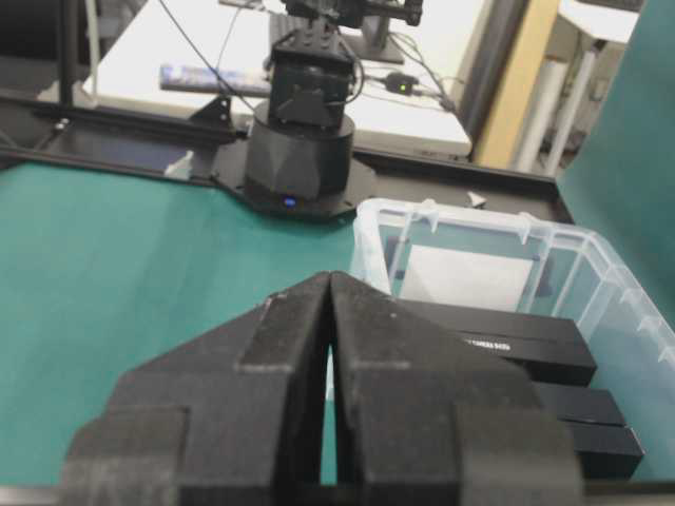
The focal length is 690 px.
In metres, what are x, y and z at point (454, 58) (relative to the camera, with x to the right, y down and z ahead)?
(0.379, -0.645, 2.172)

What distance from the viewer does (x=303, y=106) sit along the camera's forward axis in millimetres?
764

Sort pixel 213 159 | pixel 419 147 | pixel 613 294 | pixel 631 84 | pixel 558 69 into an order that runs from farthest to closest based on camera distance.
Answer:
pixel 558 69
pixel 419 147
pixel 213 159
pixel 631 84
pixel 613 294

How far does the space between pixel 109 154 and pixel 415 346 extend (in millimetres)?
822

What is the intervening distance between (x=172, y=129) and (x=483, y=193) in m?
0.432

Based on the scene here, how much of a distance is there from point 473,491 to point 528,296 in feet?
1.549

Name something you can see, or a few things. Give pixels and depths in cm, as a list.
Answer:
- tan post (517, 85): 234.5 cm

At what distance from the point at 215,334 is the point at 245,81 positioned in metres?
1.182

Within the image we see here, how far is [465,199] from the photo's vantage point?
90.4cm

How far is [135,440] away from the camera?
0.257 feet

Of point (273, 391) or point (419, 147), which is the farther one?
point (419, 147)

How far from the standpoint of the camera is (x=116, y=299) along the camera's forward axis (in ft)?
2.013

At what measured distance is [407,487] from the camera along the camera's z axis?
7.7 centimetres

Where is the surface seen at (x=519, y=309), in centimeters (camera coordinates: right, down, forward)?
(14.4, 3.7, 53.5)

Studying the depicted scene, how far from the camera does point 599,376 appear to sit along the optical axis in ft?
1.542

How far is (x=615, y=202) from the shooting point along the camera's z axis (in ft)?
2.591

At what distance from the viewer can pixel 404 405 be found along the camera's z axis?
3.18 inches
